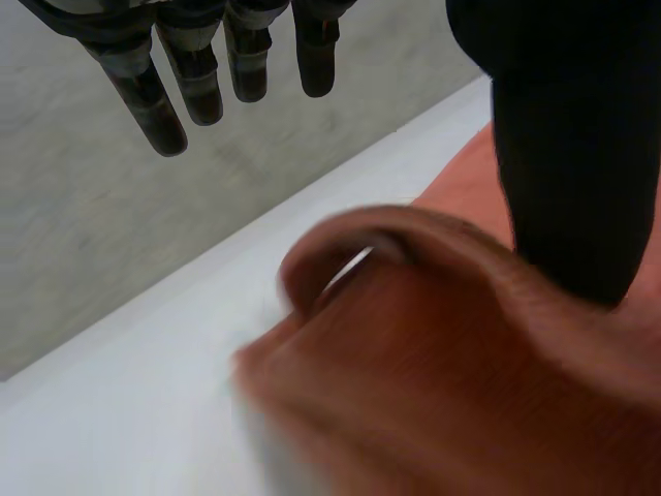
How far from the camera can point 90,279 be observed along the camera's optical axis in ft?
1.819

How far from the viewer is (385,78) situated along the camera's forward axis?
71.8cm

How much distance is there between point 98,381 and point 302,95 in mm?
496

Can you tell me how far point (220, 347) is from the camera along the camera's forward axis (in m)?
0.344

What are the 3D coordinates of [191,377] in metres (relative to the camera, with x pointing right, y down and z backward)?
(-0.111, 0.100, -0.320)

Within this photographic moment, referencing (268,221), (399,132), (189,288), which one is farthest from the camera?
(399,132)

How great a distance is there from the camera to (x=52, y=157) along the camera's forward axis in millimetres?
520

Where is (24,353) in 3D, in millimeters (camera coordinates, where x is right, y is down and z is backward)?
(-406, 136, -531)

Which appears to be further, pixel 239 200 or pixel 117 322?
pixel 239 200

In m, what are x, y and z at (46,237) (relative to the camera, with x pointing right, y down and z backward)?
(-0.373, -0.019, -0.527)

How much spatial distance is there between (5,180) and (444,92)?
28.20 inches

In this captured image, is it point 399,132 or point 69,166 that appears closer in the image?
point 69,166

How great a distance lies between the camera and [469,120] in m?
0.616

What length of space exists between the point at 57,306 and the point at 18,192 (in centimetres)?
15.5

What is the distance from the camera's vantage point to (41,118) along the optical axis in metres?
0.511

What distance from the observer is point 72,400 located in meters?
0.370

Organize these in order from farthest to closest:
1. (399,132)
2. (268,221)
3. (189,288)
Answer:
(399,132) → (268,221) → (189,288)

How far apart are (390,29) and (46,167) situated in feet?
1.916

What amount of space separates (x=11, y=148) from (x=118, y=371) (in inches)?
13.15

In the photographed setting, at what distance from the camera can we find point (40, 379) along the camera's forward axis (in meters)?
0.460

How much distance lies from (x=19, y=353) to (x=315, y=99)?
22.06 inches

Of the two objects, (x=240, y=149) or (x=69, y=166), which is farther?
(x=240, y=149)

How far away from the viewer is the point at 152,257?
585mm
